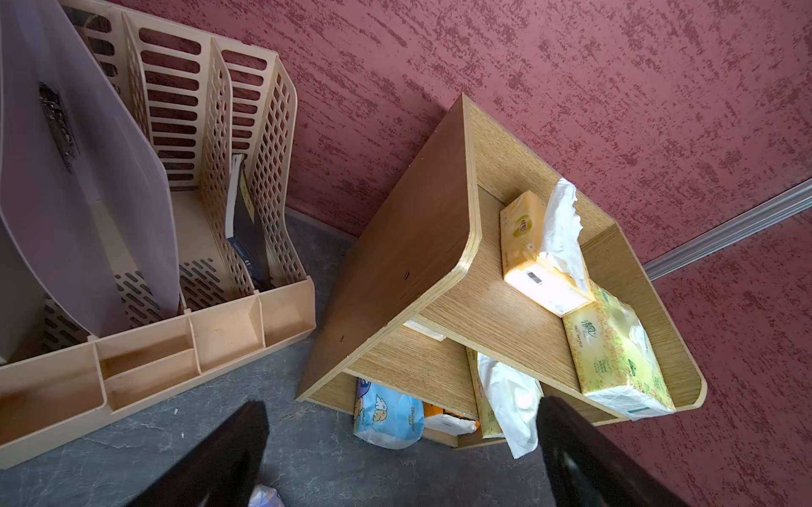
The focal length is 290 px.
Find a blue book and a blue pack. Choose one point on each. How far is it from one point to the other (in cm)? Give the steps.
Blue book: at (238, 235), depth ≈ 36.3 cm
Blue pack: at (387, 425), depth ≈ 43.9 cm
Offset across the image ≈ 32.9 cm
Depth offset = 43.9 − 36.3 = 7.6 cm
Straight-line distance = √(offset across the image² + depth offset²) = √(32.9² + 7.6²) = 33.8 cm
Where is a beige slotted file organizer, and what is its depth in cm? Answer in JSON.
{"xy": [207, 92], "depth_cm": 39.3}
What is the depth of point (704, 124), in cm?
48.6
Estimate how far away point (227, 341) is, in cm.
40.5
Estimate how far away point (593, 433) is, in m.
0.07
